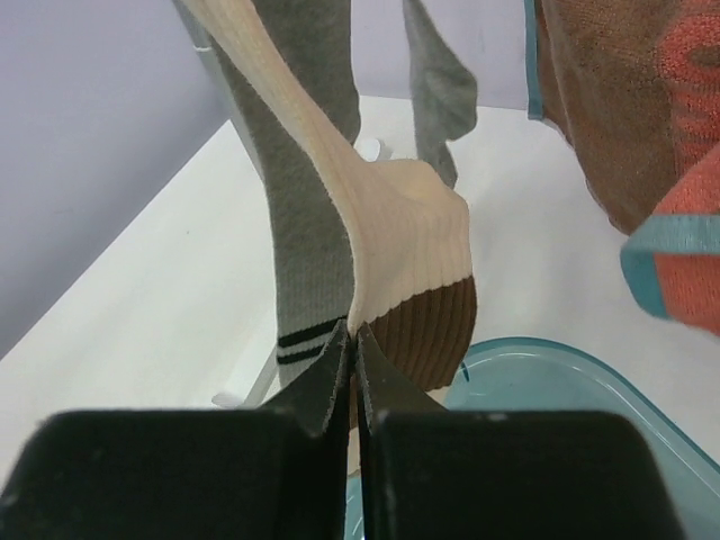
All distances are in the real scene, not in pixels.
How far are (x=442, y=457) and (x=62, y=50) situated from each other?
713 millimetres

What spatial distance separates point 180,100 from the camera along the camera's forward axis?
720mm

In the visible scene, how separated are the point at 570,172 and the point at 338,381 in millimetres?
470

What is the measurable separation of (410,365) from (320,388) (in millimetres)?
68

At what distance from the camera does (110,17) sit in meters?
0.593

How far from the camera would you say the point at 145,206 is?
69.2 centimetres

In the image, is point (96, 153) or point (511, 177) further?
point (96, 153)

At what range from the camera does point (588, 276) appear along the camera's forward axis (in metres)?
0.402

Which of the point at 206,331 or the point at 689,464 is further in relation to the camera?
the point at 206,331

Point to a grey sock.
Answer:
[298,225]

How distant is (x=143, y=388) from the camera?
448 mm

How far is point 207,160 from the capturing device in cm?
66.8

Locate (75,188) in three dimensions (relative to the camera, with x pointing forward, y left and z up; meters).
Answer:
(0.615, 0.398, 0.116)

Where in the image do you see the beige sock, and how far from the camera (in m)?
[388, 214], 0.132 m

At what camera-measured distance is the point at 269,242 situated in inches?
20.79

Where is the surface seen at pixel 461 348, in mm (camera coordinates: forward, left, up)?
(167, -39, -29)

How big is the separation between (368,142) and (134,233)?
0.344 m

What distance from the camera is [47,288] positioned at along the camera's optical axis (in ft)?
2.023

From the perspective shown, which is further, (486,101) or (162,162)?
(162,162)
